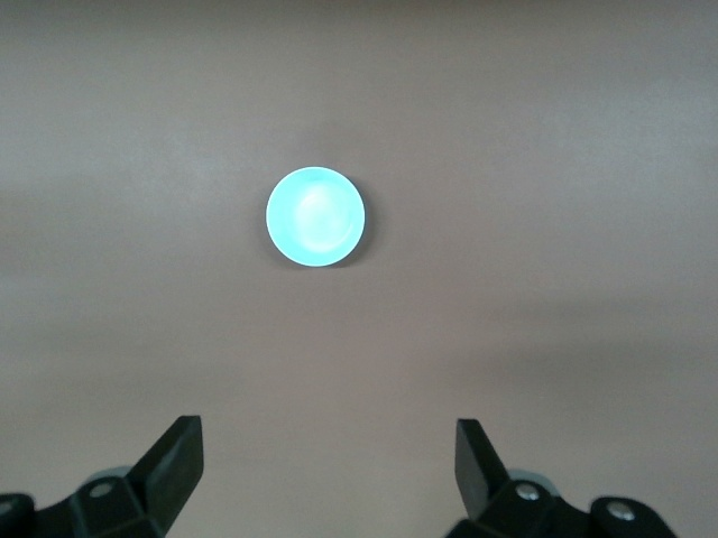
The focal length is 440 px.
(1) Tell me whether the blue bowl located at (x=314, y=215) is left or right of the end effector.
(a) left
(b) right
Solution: a
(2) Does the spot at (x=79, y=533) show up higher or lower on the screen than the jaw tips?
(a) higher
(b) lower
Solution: b
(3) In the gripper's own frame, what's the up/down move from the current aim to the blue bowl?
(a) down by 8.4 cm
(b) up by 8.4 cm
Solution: b
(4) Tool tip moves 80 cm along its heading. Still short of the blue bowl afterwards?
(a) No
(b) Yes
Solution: a
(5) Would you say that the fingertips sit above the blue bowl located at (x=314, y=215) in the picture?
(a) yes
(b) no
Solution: b
